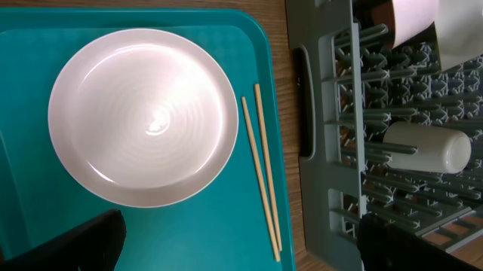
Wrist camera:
<question>In the robot's wrist image, does the tool tip move up or down to aim at the teal tray at [204, 233]?</question>
<answer>Down.</answer>
<question>side-to-side offset of the teal tray at [204, 233] from fingertips
A rough figure will do.</question>
<answer>2 inches to the left.</answer>
<question>Across and up/down, how far is the dish rack at [351, 83] from where the TCP is pointing? A rough figure will do.</question>
<answer>5 inches to the right, then 0 inches up.</answer>
<question>What's the distance between the gripper's fingertips and the small white cup at [443, 144]? A rough figure will do.</question>
<answer>Approx. 13 inches.</answer>
<question>How far are the gripper fingertips from the white plate at [143, 110]? A rough figure will do.</question>
<answer>Approx. 8 inches.</answer>
<question>The dish rack at [351, 83]: still ahead of the fingertips after they advance 10 inches in the direction they face? Yes or no?</question>
<answer>No.</answer>
